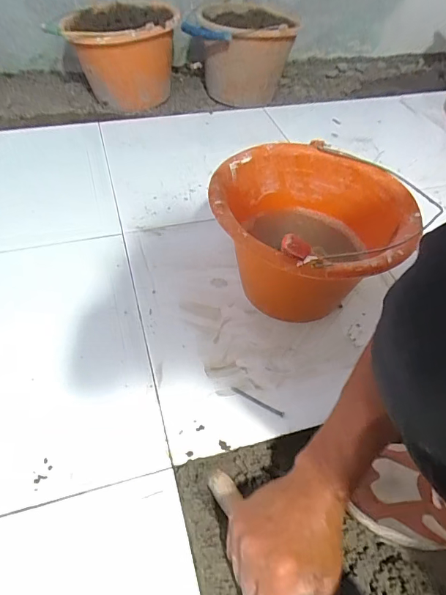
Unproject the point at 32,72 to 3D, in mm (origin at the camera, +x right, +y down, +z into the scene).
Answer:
(-568, -671, 1230)

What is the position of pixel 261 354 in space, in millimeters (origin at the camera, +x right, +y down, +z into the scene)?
(51, 76, 553)

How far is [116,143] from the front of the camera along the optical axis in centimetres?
92.3

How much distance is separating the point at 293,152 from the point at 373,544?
50.0 cm

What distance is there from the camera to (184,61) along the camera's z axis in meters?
1.31

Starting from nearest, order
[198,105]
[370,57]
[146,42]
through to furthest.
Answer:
[146,42] → [198,105] → [370,57]

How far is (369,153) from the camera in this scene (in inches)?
36.85

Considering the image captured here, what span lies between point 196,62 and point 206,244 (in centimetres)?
91.7

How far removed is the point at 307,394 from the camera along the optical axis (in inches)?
20.27

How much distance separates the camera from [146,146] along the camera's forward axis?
3.060 ft

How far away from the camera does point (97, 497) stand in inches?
16.87

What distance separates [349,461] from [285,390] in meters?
0.15

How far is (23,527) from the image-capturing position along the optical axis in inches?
16.09

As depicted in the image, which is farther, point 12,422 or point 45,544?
point 12,422

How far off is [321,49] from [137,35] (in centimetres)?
72.5

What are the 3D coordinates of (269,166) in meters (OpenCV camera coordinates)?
(0.068, -0.188, 0.594)

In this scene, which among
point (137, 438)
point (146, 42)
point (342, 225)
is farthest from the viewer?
point (146, 42)

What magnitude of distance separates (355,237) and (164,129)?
57.9cm

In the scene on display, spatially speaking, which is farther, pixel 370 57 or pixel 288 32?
pixel 370 57

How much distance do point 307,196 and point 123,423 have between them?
0.42 metres

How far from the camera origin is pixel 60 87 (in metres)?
1.17

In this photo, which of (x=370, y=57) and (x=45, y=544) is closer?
(x=45, y=544)

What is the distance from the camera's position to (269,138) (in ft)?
3.67
